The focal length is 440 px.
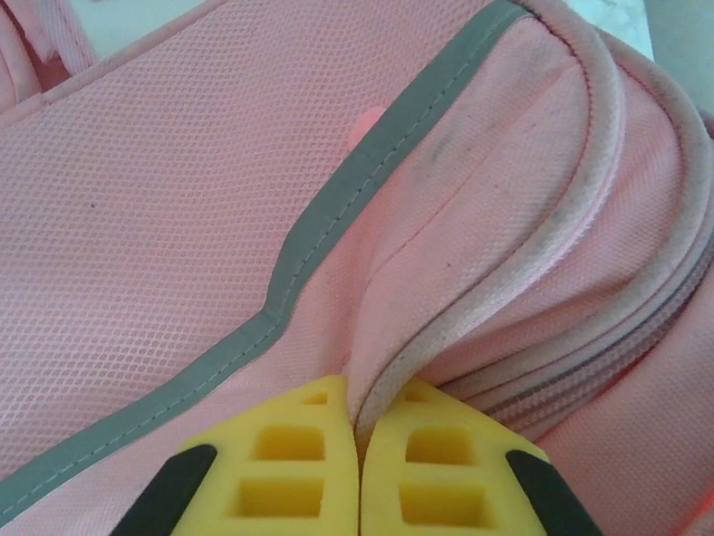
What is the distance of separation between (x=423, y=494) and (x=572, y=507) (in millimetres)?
18

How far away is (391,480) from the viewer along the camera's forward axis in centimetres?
5.7

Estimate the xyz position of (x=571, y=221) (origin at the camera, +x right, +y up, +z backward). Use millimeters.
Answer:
(36, 7, -71)

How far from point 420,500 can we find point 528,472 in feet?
0.050

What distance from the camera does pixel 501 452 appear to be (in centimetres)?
6.4

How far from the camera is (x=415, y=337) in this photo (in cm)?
7.4

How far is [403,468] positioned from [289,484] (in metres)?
0.016

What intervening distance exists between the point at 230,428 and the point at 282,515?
16 millimetres

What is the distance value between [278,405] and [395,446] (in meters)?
0.023

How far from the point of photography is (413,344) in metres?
0.074

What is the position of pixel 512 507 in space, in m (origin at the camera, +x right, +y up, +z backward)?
(0.019, -0.029, -0.053)

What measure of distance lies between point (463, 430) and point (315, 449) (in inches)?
0.96

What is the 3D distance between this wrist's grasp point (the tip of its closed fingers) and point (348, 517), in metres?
0.044

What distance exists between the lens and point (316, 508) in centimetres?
5.2

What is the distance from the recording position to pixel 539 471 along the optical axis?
0.059 meters

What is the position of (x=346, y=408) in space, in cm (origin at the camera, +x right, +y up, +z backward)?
(-0.1, -2.5, -7.7)

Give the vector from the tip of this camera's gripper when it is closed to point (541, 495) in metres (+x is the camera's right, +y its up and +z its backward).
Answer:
(0.023, 0.001, 0.041)

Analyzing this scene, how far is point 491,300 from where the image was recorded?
0.072 m

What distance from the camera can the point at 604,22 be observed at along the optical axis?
43.9 cm

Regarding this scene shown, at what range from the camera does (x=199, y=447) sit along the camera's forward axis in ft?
0.212
